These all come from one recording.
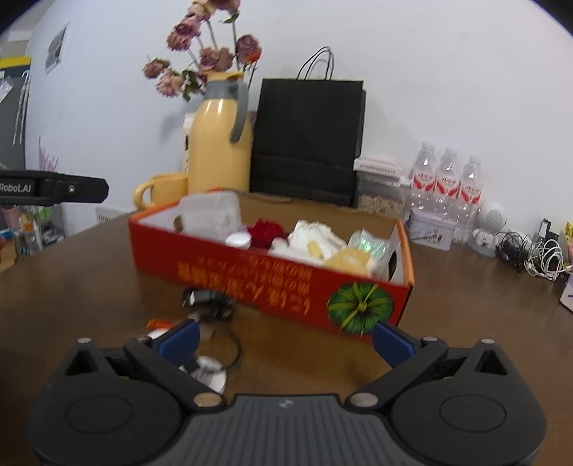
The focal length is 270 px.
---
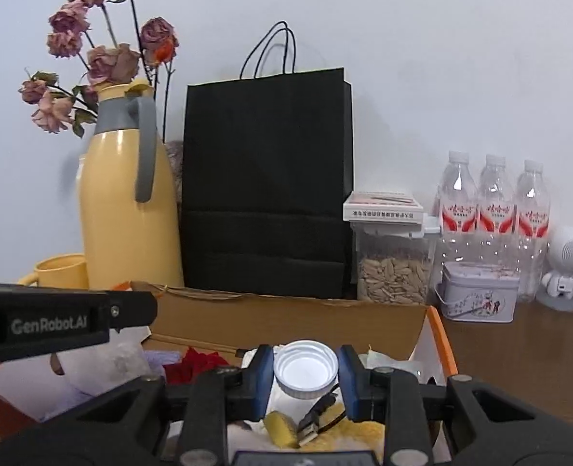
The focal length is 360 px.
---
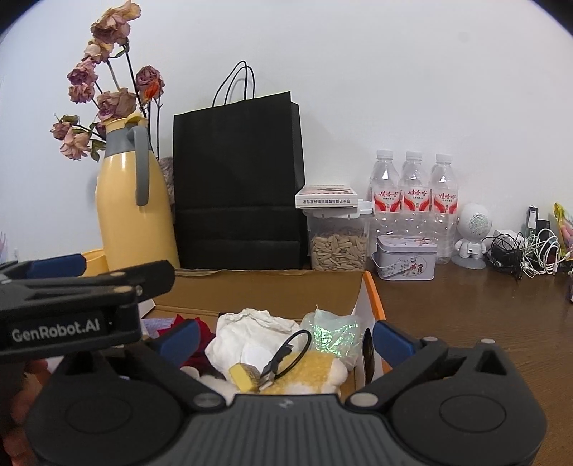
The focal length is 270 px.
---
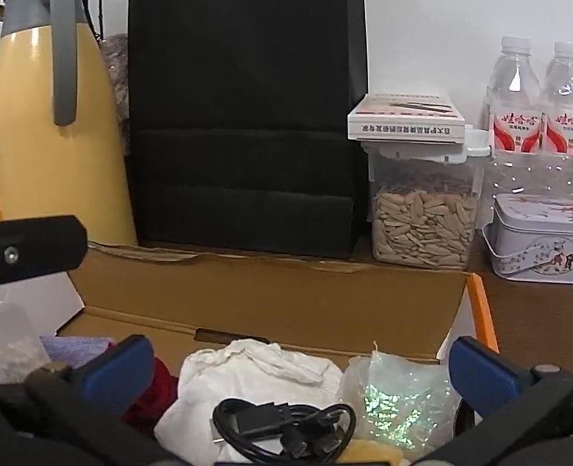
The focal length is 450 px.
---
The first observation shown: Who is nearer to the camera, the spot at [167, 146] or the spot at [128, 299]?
The spot at [128, 299]
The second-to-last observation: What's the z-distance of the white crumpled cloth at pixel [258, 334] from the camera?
0.241 metres
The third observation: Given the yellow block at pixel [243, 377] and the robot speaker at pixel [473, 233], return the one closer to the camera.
The yellow block
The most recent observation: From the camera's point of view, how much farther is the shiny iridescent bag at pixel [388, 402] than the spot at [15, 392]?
0.113 metres
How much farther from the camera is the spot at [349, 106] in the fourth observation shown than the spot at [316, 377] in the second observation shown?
0.274 metres
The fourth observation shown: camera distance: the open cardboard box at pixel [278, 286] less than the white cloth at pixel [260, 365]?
No
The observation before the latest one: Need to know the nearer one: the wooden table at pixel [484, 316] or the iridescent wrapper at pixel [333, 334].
The iridescent wrapper
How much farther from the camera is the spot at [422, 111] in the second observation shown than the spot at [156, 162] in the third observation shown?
0.123 metres
